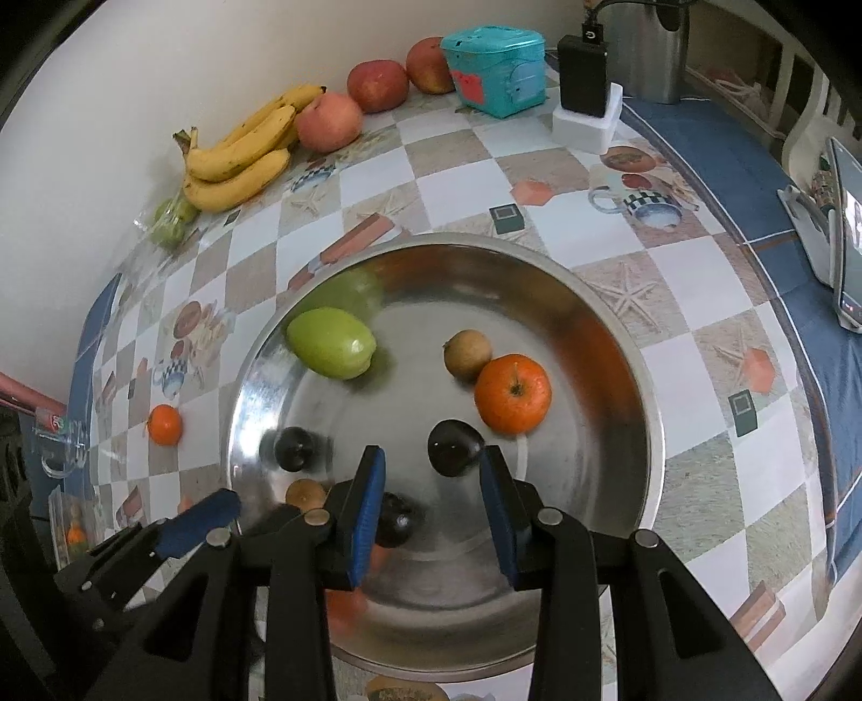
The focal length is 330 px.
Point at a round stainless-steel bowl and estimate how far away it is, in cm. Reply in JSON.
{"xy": [441, 614], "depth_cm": 14.1}
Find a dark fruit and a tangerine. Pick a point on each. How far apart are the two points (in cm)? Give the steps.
Dark fruit: at (456, 444), depth ≈ 15.1 cm
Tangerine: at (513, 387), depth ≈ 14.3 cm
Difference across the image ≈ 3.6 cm
Depth difference = 15.1 − 14.3 = 0.8 cm
Total distance = √(difference across the image² + depth difference²) = √(3.6² + 0.8²) = 3.7 cm
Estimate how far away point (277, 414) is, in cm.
19.7
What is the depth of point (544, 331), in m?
0.17
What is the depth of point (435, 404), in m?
0.18
